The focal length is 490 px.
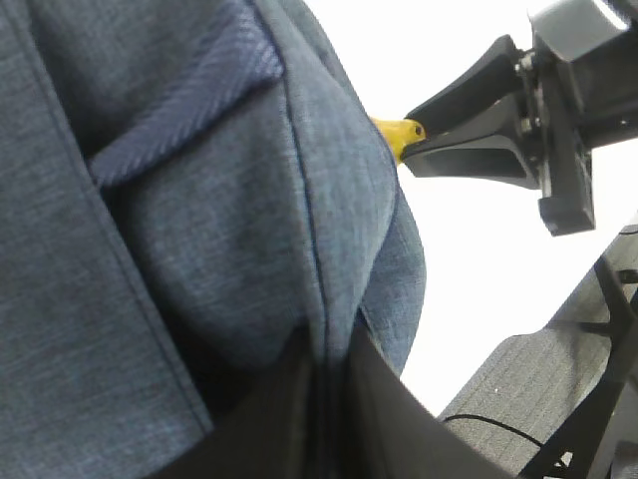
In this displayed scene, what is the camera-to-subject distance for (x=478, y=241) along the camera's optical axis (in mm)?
434

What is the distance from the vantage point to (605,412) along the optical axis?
480mm

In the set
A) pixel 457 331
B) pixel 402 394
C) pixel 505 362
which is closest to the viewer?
pixel 402 394

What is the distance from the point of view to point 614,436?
474 mm

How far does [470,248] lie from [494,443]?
116.5 cm

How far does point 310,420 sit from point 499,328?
0.395m

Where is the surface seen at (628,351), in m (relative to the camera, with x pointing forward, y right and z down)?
(0.510, 0.319, 0.133)

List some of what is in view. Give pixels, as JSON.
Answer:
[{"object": "fabric", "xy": [337, 309]}]

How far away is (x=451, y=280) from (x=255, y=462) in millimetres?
370

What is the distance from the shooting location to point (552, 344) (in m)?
1.518

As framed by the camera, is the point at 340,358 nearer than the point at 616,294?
Yes

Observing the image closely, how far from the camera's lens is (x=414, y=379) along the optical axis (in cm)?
38.1

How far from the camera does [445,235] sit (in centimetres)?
41.7

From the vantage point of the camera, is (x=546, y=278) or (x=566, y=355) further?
(x=566, y=355)

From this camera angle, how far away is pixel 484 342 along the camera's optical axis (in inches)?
16.62

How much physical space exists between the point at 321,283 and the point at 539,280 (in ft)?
1.392

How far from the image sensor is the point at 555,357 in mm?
1516

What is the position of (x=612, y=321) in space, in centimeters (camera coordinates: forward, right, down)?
(154.9, 91.8, 30.9)
